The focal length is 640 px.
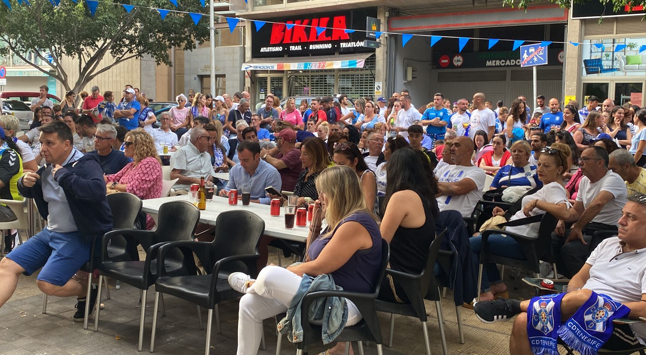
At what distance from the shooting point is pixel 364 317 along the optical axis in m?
3.50

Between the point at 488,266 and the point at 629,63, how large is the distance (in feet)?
49.7

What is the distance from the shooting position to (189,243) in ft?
14.6

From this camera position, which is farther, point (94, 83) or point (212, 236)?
point (94, 83)

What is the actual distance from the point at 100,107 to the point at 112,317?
438 inches

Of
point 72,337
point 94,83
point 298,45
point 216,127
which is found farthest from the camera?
point 94,83

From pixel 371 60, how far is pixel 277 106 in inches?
332

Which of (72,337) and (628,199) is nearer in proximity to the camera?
(628,199)

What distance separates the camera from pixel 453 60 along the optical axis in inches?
960

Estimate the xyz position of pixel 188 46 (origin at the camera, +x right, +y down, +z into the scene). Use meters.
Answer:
(-5.48, -5.37, 25.94)

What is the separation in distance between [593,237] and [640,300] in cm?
152

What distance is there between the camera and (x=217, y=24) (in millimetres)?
29888

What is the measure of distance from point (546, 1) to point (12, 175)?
17448 mm

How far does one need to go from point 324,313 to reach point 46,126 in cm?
264

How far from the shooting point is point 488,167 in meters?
8.28

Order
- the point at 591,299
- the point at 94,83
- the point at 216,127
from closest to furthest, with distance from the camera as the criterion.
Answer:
the point at 591,299
the point at 216,127
the point at 94,83

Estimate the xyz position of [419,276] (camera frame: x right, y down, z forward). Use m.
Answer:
(0.56, 0.57, 3.68)

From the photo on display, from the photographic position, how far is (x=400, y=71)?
78.4 ft

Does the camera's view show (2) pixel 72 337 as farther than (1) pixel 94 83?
No

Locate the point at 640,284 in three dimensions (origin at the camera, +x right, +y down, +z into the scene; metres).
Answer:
(1.70, 0.58, 3.40)

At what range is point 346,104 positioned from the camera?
15.7m

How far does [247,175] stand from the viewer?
6378 mm

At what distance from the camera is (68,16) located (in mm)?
23497
